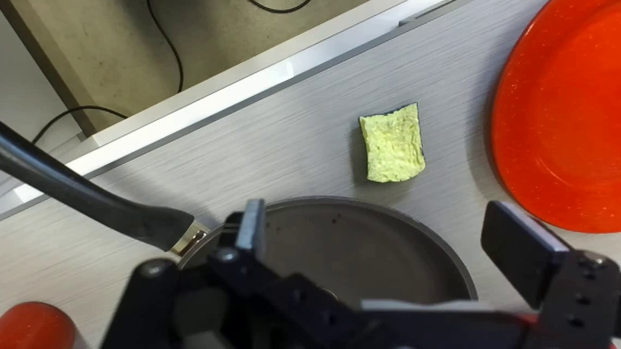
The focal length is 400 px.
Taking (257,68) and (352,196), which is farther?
(257,68)

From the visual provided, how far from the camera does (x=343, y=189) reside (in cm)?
39.6

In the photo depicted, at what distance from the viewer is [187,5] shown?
1.25 meters

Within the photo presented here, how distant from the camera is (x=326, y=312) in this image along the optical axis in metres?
0.09

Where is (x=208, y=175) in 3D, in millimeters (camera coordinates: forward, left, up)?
(385, 99, 0)

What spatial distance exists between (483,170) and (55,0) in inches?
54.63

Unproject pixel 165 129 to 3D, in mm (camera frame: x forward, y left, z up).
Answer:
(836, 307, 95)

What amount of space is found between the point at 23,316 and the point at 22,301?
0.03 m

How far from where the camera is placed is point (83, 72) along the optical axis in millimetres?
1310

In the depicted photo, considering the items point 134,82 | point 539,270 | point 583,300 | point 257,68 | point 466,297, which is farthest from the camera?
point 134,82

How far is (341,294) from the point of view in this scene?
17.34 inches

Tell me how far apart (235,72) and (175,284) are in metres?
1.19

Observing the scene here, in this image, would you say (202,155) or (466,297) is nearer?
(202,155)

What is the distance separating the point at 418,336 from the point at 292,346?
0.094ft

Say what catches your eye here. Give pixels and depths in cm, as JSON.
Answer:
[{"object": "red plate", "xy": [580, 125], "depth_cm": 38.0}, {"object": "black pan", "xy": [352, 241], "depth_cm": 41.5}, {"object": "yellow-green sponge", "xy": [391, 145], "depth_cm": 36.7}, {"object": "grey countertop", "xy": [285, 131], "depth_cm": 37.0}]

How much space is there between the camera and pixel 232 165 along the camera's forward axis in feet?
1.25

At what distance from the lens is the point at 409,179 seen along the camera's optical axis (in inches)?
15.58

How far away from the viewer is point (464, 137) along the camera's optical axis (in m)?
0.38
